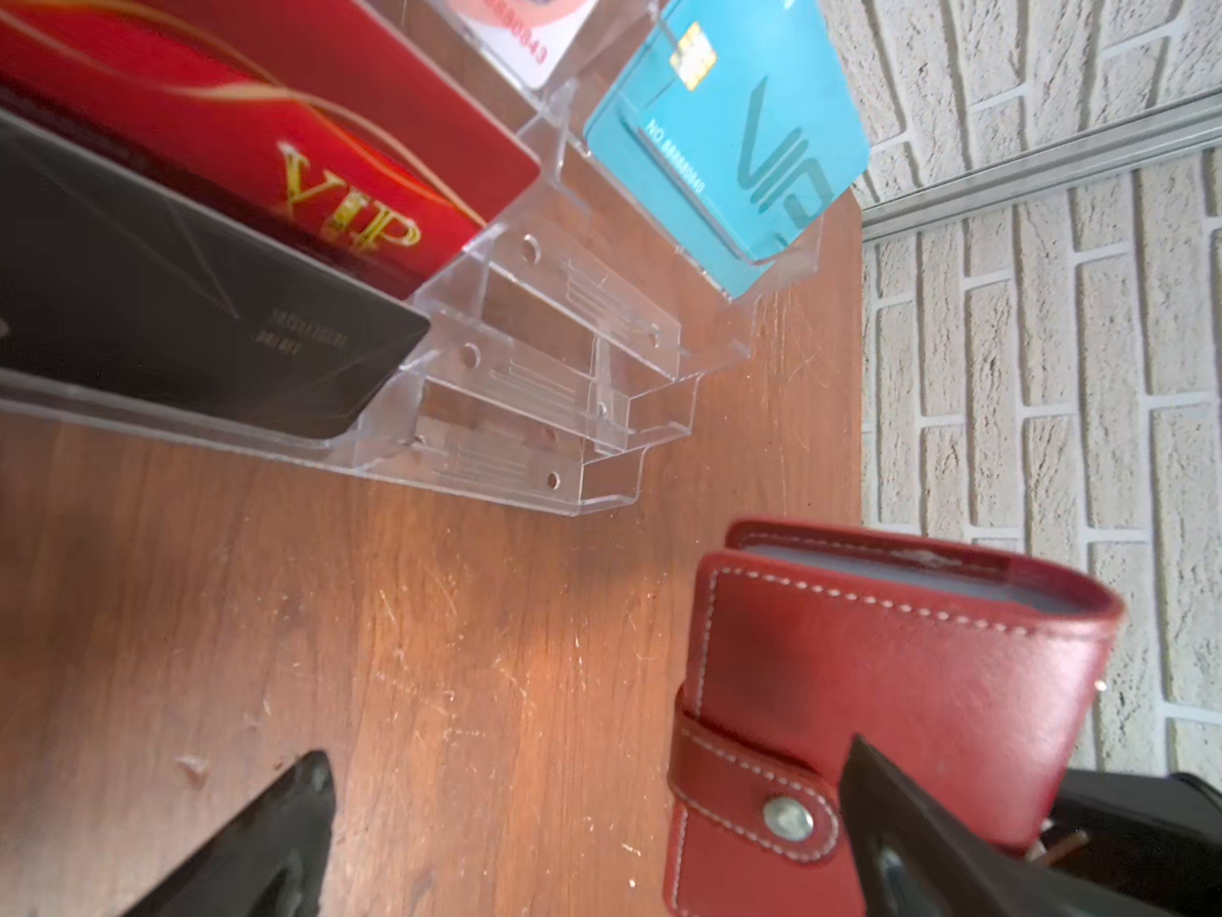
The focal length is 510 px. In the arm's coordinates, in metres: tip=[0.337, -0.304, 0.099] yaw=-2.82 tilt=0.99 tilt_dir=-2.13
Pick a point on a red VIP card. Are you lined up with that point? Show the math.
Red VIP card: at (290, 103)
Where the gripper would land, going straight down: (359, 686)
Gap right in the picture ≈ -0.045 m
Gap up in the picture ≈ 0.108 m
Picture right, in the arm's axes = (cos(yaw), sin(yaw)) = (cos(-2.82), sin(-2.82)) = (-0.949, -0.316)
Picture up, in the arm's axes = (-sin(yaw), cos(yaw)) = (0.316, -0.949)
Move = gap right * picture right + gap up * picture up = -0.045 * (-0.949, -0.316) + 0.108 * (0.316, -0.949) = (0.077, -0.088) m
Goal = tip + move = (0.337, -0.304) + (0.077, -0.088) = (0.414, -0.392) m
Distance to move = sqrt(0.077^2 + (-0.088)^2) = 0.117 m
Lined up (within 0.02 m)? 0.117 >= 0.02, so no
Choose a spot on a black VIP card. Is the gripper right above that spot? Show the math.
Black VIP card: at (46, 265)
Where the gripper would land, going straight down: (359, 686)
Gap right in the picture ≈ -0.070 m
Gap up in the picture ≈ 0.081 m
Picture right, in the arm's axes = (cos(yaw), sin(yaw)) = (cos(-2.82), sin(-2.82)) = (-0.949, -0.316)
Picture up, in the arm's axes = (-sin(yaw), cos(yaw)) = (0.316, -0.949)
Move = gap right * picture right + gap up * picture up = -0.070 * (-0.949, -0.316) + 0.081 * (0.316, -0.949) = (0.092, -0.055) m
Goal = tip + move = (0.337, -0.304) + (0.092, -0.055) = (0.429, -0.359) m
Distance to move = sqrt(0.092^2 + (-0.055)^2) = 0.107 m
Lined up (within 0.02 m)? 0.107 >= 0.02, so no
